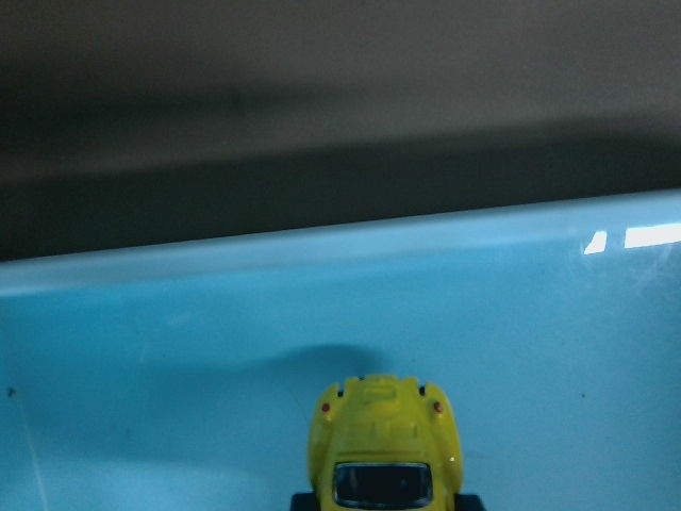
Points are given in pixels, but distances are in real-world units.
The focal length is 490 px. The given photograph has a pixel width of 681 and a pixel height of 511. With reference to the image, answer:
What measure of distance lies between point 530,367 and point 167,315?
13.2cm

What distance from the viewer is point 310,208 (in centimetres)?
17.1

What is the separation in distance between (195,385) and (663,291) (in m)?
0.17

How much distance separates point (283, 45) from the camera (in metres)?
0.16

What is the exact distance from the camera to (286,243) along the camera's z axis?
0.17m

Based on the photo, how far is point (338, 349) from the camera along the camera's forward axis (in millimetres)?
178

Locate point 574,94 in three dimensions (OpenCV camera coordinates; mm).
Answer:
(76, -52, 160)

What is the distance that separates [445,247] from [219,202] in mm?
80

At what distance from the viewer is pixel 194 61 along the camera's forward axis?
16.5cm

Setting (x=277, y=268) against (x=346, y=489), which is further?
(x=277, y=268)

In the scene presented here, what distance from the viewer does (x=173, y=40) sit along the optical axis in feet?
0.54

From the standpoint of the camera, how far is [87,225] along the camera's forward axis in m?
0.18

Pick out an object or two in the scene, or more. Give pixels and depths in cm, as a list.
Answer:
- car (382, 447): 12.4 cm
- bin wall (214, 318): 17.9 cm

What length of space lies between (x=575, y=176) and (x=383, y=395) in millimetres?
97

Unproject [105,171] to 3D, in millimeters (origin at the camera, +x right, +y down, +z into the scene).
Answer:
(-83, -29, 173)

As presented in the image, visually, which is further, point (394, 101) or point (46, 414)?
point (46, 414)

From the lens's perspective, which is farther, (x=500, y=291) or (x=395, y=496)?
(x=500, y=291)

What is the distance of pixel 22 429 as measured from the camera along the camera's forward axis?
190mm
